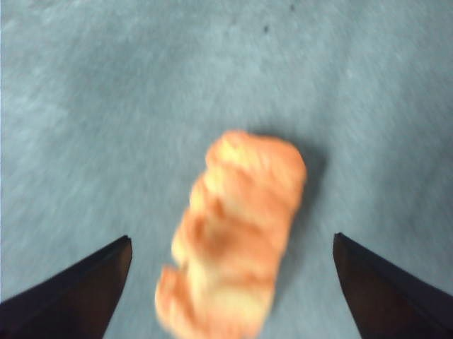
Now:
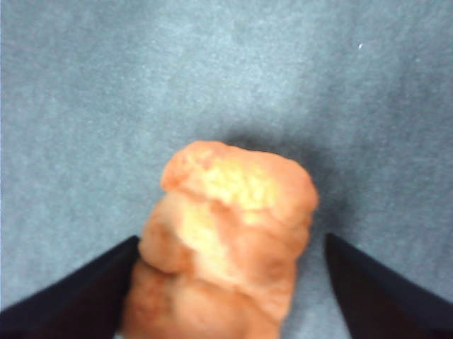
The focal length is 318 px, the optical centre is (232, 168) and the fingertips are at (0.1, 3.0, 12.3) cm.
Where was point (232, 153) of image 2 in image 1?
[251, 139]
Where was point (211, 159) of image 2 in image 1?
[238, 143]
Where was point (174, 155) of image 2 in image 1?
[215, 142]
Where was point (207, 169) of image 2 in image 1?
[235, 149]
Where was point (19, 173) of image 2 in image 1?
[111, 160]
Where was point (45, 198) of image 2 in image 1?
[128, 176]
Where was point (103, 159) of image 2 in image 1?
[168, 150]
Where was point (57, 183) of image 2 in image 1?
[136, 166]
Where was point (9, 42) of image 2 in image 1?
[111, 72]
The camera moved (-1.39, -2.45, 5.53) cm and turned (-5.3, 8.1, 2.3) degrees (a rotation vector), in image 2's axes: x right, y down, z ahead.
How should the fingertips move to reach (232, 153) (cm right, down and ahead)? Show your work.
Match in image 1: (251, 139)
Lens distortion: small
Corrected for the turn = (251, 139) rotated by (5.3, -8.1, -2.3) degrees = (204, 109)
Parallax in y = 109 - 153 = -44 px
Pixels from centre = 109 - 168 = -59 px
Depth = (focal length · move down - pixels from centre · move ahead) / parallax = (318 · (-2.45) - (-59) · 5.53) / (-44) = (-779.1 - (-326.27)) / (-44) = -452.83 / (-44) = 10.3 cm
Right of the camera = (x - centre x) · depth / focal length = (232 - 232) · 10.3 / 318 = 0.0 cm
Down from the camera = (y - centre y) · depth / focal length = (153 - 168) · 10.3 / 318 = -0.5 cm
Offset = (right, down, depth) - fingertips = (0.0, -0.5, 10.3) - (0.1, 3.0, 12.3) = (-0.1, -3.5, -2.0) cm
Would closing now pinch that exact spot? no
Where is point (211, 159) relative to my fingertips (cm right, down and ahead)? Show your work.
Match in image 1: (238, 143)
Lens distortion: small
Corrected for the turn = (238, 143) rotated by (5.3, -8.1, -2.3) degrees = (191, 113)
Parallax in y = 113 - 159 = -46 px
Pixels from centre = 113 - 168 = -55 px
Depth = (focal length · move down - pixels from centre · move ahead) / parallax = (318 · (-2.45) - (-55) · 5.53) / (-46) = (-779.1 - (-304.15)) / (-46) = -474.95 / (-46) = 10.3 cm
Right of the camera = (x - centre x) · depth / focal length = (211 - 232) · 10.3 / 318 = -0.7 cm
Down from the camera = (y - centre y) · depth / focal length = (159 - 168) · 10.3 / 318 = -0.3 cm
Offset = (right, down, depth) - fingertips = (-0.7, -0.3, 10.3) - (0.1, 3.0, 12.3) = (-0.8, -3.3, -2.0) cm
Would closing now pinch that exact spot? no
